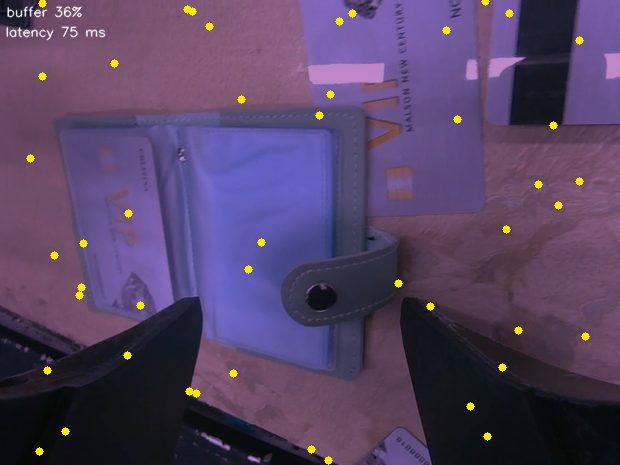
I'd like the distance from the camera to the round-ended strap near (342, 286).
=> The camera is 5.1 inches from the round-ended strap near (342, 286).
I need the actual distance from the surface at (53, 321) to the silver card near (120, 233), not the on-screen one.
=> Around 4.6 inches, point to point.
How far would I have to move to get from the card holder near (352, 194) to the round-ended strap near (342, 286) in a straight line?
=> roughly 1.4 inches
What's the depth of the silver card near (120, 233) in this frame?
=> About 7.6 inches.
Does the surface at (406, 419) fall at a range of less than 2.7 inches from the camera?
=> Nope
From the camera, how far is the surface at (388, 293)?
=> About 5.5 inches from the camera.
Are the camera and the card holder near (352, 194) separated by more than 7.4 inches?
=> Nope
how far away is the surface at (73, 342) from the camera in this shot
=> That's 10.2 inches.
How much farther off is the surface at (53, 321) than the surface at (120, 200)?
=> The surface at (53, 321) is 2.9 inches farther back.
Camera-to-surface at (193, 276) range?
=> 7.3 inches from the camera.
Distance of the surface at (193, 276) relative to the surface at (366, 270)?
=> They're about 3.5 inches apart.
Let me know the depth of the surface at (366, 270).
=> Roughly 5.2 inches.
